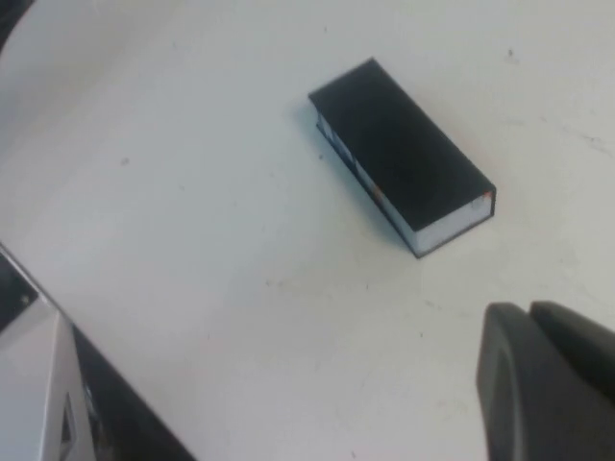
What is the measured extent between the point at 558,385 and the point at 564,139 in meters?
0.436

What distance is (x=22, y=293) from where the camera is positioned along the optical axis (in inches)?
19.81

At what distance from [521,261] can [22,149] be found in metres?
0.510

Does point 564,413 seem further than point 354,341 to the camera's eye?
No

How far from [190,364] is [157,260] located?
0.105 meters

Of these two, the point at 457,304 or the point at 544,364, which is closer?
the point at 544,364

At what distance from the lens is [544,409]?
0.259ft

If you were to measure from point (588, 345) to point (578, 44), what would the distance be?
1.653 ft

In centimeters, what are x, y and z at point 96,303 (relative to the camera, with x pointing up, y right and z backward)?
(-5.1, -17.6, -49.4)

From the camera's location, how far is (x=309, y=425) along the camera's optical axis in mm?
406

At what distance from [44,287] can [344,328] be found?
26.8 cm

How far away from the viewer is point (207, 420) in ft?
1.377

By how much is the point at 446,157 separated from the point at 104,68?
0.422 meters

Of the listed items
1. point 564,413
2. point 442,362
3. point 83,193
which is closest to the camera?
point 564,413

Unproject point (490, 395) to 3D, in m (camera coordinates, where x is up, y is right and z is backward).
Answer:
(-0.029, 0.036, -0.113)

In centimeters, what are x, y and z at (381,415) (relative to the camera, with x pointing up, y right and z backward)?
(-11.9, 5.2, -40.2)

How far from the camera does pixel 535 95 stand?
50.3cm

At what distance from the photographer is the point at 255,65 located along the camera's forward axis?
23.95 inches

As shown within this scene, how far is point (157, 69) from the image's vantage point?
64.2cm

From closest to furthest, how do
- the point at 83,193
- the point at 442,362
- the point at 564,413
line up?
the point at 564,413
the point at 442,362
the point at 83,193

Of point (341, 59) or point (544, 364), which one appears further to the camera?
point (341, 59)

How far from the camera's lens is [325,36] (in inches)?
23.80

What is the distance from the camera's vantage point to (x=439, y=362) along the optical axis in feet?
1.353
